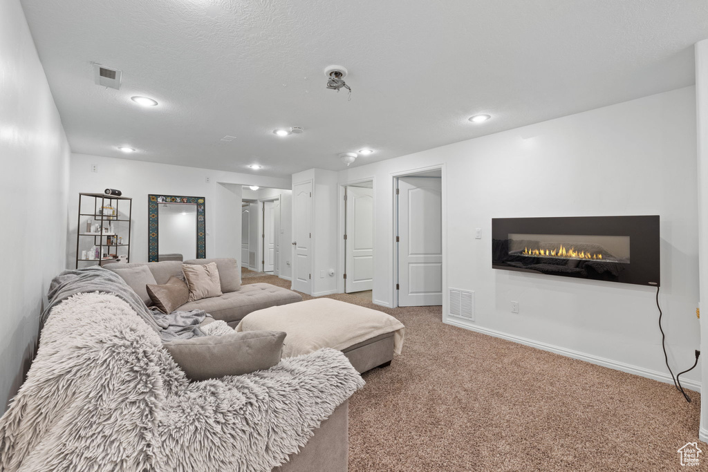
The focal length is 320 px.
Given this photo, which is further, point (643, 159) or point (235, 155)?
point (235, 155)

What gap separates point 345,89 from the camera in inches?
99.5

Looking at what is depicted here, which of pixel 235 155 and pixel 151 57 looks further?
pixel 235 155

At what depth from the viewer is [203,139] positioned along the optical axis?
12.7 ft

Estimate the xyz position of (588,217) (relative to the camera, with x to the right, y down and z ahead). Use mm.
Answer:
(2132, -170, 2885)

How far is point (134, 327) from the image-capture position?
123 cm

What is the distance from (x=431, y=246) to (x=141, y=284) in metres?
3.81

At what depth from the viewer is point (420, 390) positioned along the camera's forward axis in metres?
2.39

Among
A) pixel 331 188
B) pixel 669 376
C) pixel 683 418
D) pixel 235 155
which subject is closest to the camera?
pixel 683 418

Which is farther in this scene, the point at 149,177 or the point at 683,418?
the point at 149,177

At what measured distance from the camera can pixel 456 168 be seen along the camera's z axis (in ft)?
13.1

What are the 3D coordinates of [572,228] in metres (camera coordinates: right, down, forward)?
(2.05, -0.07, 2.97)

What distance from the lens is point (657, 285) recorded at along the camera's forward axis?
2.50 meters

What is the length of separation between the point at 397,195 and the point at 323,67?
9.52 feet

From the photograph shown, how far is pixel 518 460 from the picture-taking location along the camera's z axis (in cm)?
167

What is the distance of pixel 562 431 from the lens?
1912 millimetres

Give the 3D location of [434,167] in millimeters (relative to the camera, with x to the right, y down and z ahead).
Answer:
(1081, -918, 4262)

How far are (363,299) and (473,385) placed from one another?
305cm

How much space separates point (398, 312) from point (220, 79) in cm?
365

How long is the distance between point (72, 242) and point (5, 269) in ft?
12.6

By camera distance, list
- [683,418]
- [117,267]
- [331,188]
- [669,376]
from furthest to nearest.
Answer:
[331,188]
[117,267]
[669,376]
[683,418]

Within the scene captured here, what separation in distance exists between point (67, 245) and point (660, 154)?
22.3 ft

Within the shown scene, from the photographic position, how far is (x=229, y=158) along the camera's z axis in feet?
16.2
